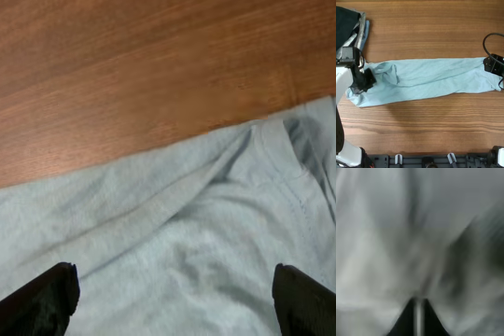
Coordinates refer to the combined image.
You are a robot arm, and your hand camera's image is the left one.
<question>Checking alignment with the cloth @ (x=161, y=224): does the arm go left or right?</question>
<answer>Left.</answer>
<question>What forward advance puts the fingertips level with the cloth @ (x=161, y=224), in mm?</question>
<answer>About 106 millimeters.</answer>
